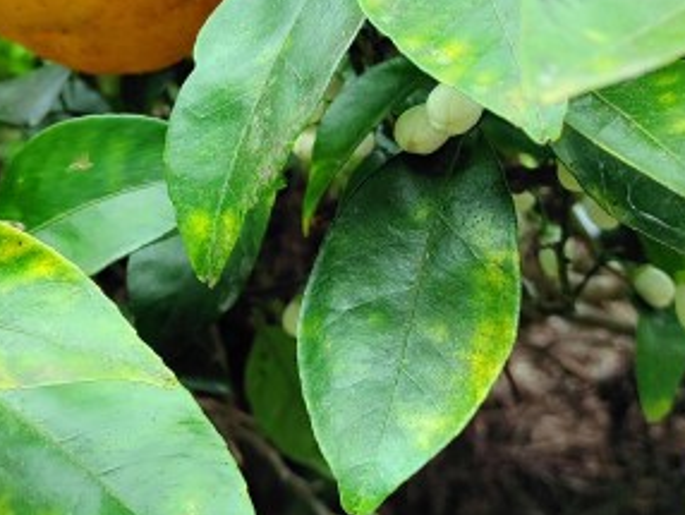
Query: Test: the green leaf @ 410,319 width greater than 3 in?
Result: No
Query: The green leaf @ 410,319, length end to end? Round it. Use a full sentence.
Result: The length of the green leaf @ 410,319 is about 3 in.
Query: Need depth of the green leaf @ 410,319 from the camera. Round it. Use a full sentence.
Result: The image puts the green leaf @ 410,319 at a depth of 14 in.
